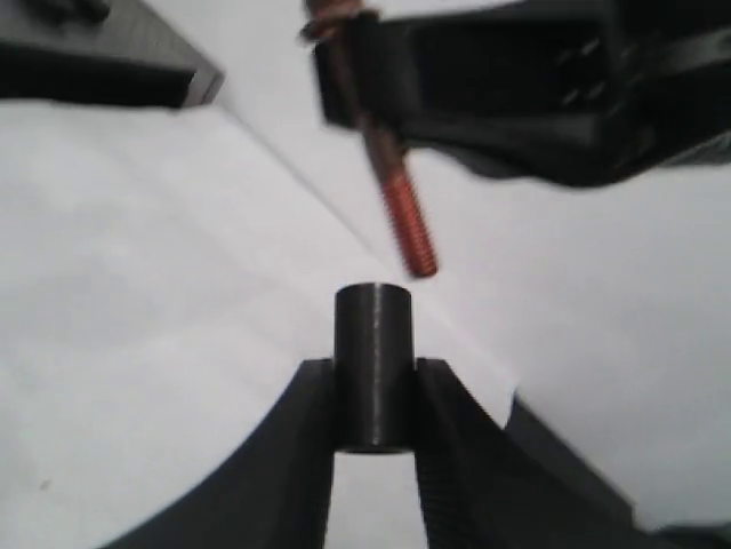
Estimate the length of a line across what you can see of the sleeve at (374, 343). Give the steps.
Real span ~ 3.4 cm
Endpoints: (374, 283), (374, 453)
Apparent span = 453 - 283 = 170 px
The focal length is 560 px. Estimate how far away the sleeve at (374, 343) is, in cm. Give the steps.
Distance = focal length * real span / apparent span = 560 * 3.4 / 170 = 11.2 cm
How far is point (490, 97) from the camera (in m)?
0.131
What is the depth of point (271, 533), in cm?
6.1
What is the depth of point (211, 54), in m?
0.866
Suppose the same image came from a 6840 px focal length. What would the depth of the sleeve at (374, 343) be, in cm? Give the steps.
Distance = focal length * real span / apparent span = 6840 * 3.4 / 170 = 136.8 cm
